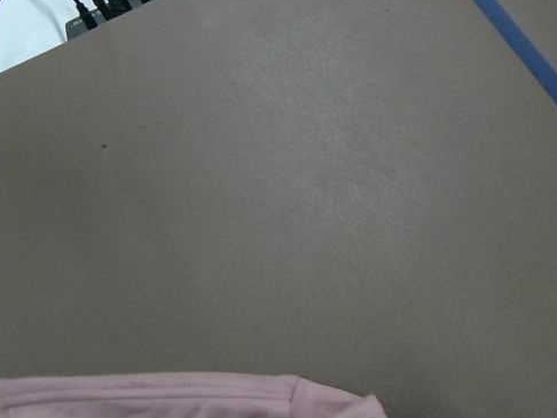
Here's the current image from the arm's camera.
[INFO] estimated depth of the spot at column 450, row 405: 212 millimeters
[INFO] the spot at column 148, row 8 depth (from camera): 313 millimeters
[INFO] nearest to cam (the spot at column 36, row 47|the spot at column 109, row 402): the spot at column 109, row 402
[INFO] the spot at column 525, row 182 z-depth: 242 millimeters
